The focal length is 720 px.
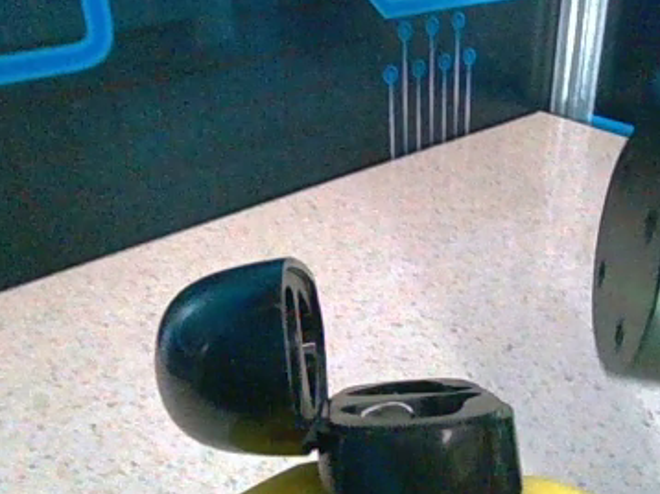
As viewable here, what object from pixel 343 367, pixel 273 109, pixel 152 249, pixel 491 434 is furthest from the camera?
pixel 273 109

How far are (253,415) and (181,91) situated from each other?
1.745 ft

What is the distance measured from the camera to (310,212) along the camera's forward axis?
626 mm

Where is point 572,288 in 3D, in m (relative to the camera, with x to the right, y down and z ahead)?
(0.175, 0.030, 0.501)

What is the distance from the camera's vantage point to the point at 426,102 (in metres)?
0.735

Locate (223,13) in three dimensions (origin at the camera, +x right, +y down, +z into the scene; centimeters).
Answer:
(-8.1, -18.0, 57.0)

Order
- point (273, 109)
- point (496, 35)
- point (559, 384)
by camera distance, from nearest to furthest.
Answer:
point (559, 384) < point (273, 109) < point (496, 35)

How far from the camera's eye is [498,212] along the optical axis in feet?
2.004

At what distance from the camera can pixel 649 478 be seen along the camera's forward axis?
0.342 metres

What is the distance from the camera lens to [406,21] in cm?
68.1

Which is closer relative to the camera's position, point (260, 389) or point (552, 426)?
point (260, 389)

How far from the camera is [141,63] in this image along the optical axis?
546 millimetres

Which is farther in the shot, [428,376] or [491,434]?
[428,376]

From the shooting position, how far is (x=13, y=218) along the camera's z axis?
0.529 meters

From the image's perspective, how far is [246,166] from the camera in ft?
2.067

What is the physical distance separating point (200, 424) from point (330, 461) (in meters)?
0.013

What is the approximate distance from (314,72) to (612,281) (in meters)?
0.514

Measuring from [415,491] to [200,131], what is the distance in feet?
1.818

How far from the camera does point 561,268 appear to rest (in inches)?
20.76

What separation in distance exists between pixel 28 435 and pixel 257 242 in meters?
0.234

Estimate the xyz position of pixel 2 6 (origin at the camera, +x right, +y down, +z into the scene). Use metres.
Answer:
(-0.205, -0.152, 0.480)

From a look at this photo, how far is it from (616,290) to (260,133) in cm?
50.1

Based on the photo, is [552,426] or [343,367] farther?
[343,367]
